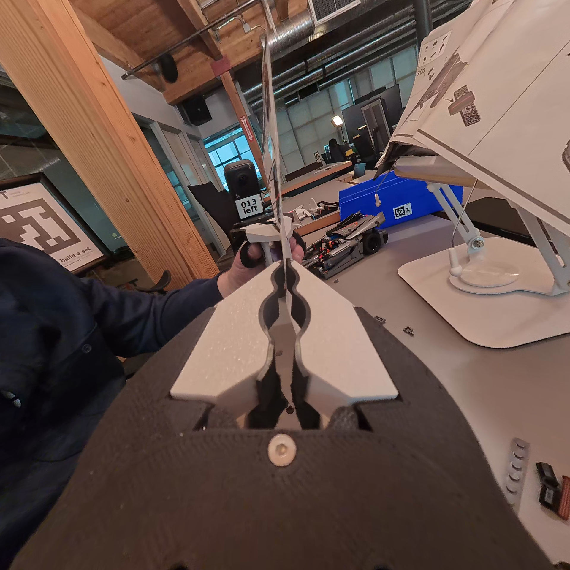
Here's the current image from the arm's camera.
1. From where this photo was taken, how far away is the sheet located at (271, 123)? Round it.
Maybe 0.14 metres.
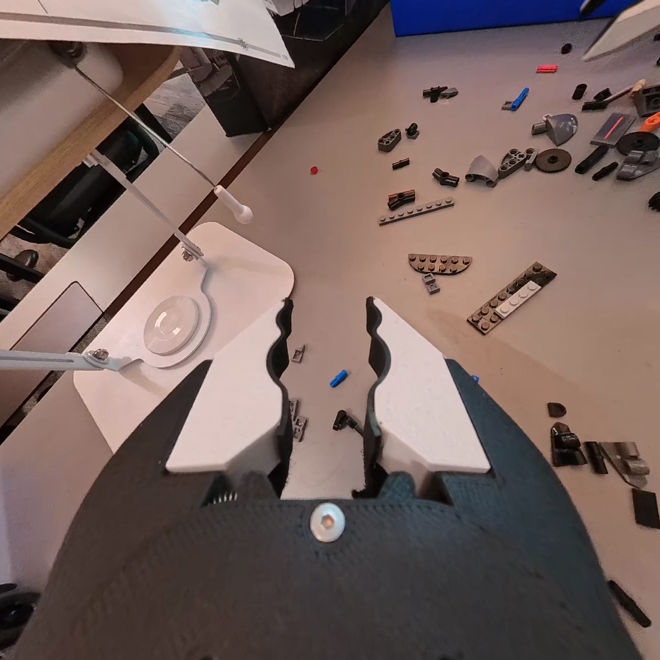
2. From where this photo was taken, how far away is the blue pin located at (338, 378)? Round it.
Maybe 0.21 metres.
